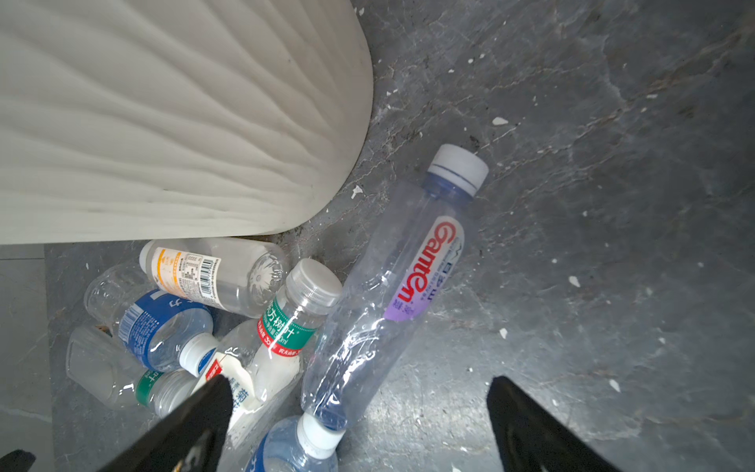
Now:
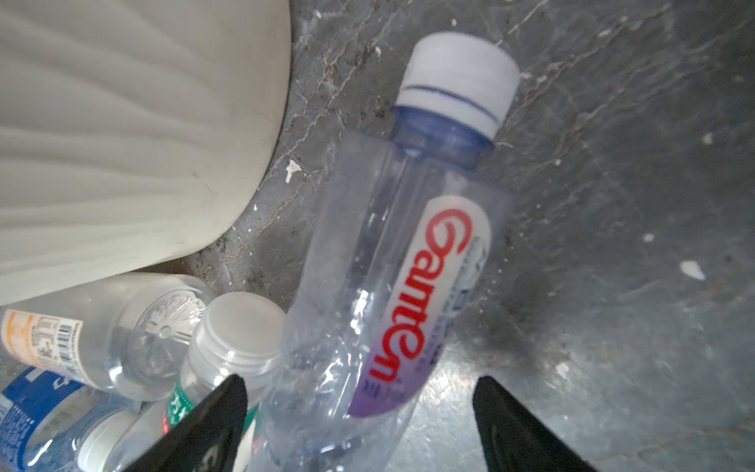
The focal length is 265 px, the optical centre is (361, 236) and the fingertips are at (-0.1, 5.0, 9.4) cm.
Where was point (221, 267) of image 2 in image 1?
[295, 245]
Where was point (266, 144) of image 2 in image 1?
[345, 173]
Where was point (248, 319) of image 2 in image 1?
[321, 274]
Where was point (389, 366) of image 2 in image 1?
[408, 293]
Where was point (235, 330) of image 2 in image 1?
[316, 277]
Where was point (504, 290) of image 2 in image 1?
[475, 281]
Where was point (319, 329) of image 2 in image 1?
[375, 273]
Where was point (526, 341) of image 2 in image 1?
[485, 313]
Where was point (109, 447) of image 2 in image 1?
[202, 351]
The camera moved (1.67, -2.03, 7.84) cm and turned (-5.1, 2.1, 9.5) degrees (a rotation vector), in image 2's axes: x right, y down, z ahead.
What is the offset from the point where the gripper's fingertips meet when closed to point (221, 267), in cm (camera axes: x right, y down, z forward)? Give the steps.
Same point in image 1: (295, 245)
Lens distortion: small
With the camera's turn undone = (295, 245) rotated by (5.1, -2.1, -9.5) degrees = (285, 233)
Parallax in x = 285 - 221 = 64 px
Pixels from centre = 285 - 361 = -76 px
Depth = (focal length * move right - pixels from centre * move ahead) / parallax = (265 * 1.67 - (-76) * 7.84) / 64 = (442.55 - (-595.84)) / 64 = 1038.39 / 64 = 16.2 cm
Right of the camera = (x - centre x) * depth / focal length = (221 - 361) * 16.2 / 265 = -8.6 cm
Down from the camera = (y - centre y) * depth / focal length = (267 - 236) * 16.2 / 265 = 1.9 cm
From the fingertips = (right, down, depth) - fingertips = (-8.6, 1.9, 16.2) - (-0.1, 5.0, 9.4) = (-8.5, -3.1, 6.8) cm
Between the fingers? no
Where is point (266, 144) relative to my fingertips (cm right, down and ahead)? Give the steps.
Same point in image 1: (345, 173)
Lens distortion: small
With the camera's turn undone = (345, 173) rotated by (5.1, -2.1, -9.5) degrees = (322, 152)
Parallax in x = 322 - 266 = 56 px
Pixels from centre = 322 - 361 = -39 px
Depth = (focal length * move right - pixels from centre * move ahead) / parallax = (265 * 1.67 - (-39) * 7.84) / 56 = (442.55 - (-305.76)) / 56 = 748.31 / 56 = 13.4 cm
Right of the camera: about -4.8 cm
Down from the camera: about -4.4 cm
From the fingertips = (right, down, depth) - fingertips = (-4.8, -4.4, 13.4) - (-0.1, 5.0, 9.4) = (-4.7, -9.4, 4.0) cm
Between the fingers? no
